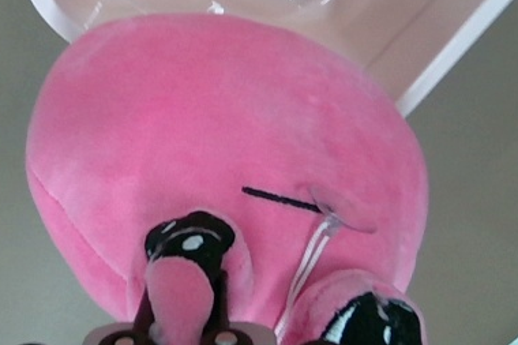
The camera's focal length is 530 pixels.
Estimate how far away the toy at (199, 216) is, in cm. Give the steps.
Actual size ≈ 14.4 cm
Opposite edges: (55, 241), (426, 179)
Size in the image = √((426 − 55)² + (241 − 179)²) = 376 px
Distance from the camera = focal length × actual size ÷ size in the image = 530 × 14.4 ÷ 376 = 20.3 cm
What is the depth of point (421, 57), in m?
0.289
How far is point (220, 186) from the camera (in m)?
0.182
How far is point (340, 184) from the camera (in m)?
0.189
